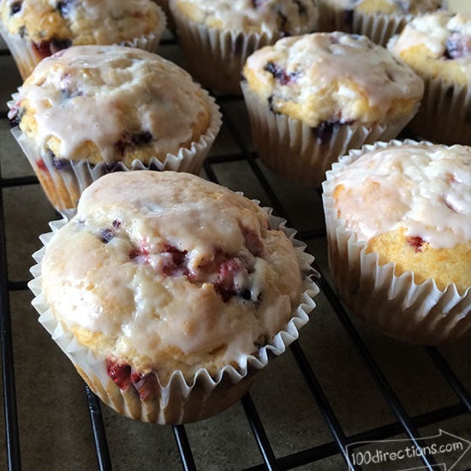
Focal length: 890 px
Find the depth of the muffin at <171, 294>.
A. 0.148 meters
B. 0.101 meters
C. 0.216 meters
C. 0.216 meters
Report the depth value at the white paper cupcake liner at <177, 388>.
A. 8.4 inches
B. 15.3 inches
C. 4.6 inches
A. 8.4 inches
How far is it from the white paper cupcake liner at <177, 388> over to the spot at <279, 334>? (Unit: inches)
1.1 inches
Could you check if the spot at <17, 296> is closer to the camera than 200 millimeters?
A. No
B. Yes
A. No
